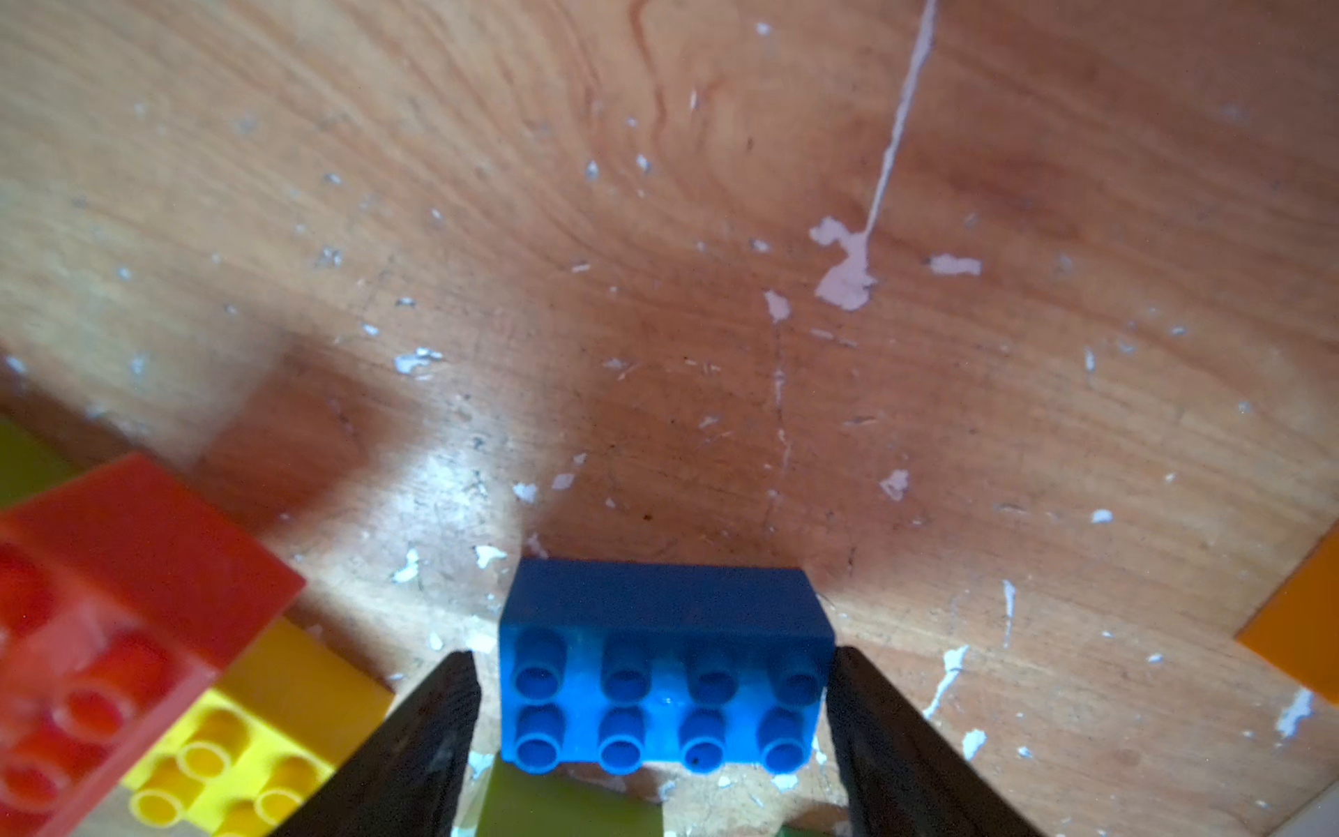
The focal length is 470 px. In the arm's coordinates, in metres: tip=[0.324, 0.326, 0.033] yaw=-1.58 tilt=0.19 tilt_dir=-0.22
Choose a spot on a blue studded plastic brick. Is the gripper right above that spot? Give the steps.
Blue studded plastic brick: pixel (657, 664)
Where the gripper would land: (659, 676)
Offset right in the image ≈ 0.000 m
Offset up in the image ≈ 0.006 m
Image right, in the arm's axes = (cos(yaw), sin(yaw)) = (cos(-1.58), sin(-1.58)) = (-0.009, -1.000)
Image up, in the arm's axes = (-sin(yaw), cos(yaw)) = (1.000, -0.009)
Move = offset right × image right + offset up × image up = 0.000 × (-0.009, -1.000) + 0.006 × (1.000, -0.009) = (0.006, 0.000) m
New position = tip + move = (0.324, 0.326) + (0.006, 0.000) = (0.330, 0.326) m
Distance to move = √(0.006² + 0.000²) = 0.006 m
Lined up (within 0.02 m)? 0.006 < 0.02, so yes
